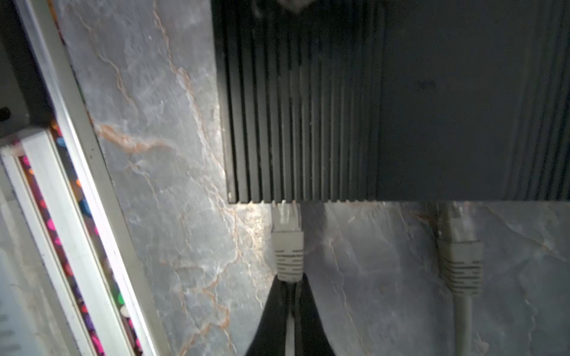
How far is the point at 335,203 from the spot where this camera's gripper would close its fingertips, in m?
0.043

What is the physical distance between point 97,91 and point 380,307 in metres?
0.184

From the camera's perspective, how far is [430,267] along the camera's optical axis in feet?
0.317

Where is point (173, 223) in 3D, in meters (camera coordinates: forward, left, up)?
(0.112, 0.064, -0.028)

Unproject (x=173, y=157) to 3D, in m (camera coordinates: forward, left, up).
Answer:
(0.107, 0.061, 0.007)

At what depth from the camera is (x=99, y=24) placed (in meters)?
0.103

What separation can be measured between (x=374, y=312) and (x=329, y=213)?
0.179 feet

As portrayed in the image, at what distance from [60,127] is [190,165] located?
81 millimetres

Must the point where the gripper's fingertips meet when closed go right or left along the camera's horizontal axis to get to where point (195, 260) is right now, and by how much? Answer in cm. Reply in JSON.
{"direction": "left", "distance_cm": 5.2}

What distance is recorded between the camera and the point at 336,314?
10.6cm

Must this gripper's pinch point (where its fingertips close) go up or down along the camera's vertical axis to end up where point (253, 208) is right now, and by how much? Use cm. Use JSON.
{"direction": "up", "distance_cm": 3.2}

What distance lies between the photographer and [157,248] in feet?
0.381

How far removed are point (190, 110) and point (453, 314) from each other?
0.533 feet

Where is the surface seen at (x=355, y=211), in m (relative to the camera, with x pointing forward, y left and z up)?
(0.098, -0.033, -0.019)

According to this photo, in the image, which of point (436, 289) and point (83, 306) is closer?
point (436, 289)

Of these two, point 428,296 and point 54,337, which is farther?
point 54,337

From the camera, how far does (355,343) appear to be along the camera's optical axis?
4.22 inches

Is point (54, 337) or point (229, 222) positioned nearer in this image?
point (229, 222)

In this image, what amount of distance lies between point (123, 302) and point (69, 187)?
0.252 ft

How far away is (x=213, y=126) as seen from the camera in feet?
0.334

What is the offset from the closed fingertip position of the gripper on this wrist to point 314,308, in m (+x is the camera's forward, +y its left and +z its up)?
(-0.023, -0.010, 0.005)

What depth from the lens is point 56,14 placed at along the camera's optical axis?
10.5cm

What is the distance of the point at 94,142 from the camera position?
116mm

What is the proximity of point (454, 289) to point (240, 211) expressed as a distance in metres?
0.104

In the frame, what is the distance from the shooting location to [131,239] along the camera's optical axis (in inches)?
4.77
